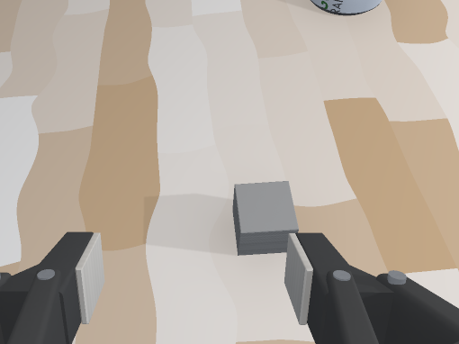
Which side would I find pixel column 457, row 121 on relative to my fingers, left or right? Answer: right
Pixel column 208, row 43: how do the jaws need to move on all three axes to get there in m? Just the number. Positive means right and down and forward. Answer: [+0.010, -0.070, +0.220]
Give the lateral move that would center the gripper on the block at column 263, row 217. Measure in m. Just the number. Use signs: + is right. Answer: +0.035
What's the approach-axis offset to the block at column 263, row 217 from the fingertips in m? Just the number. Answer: 0.061
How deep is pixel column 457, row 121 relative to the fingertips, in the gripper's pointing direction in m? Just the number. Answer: 0.144
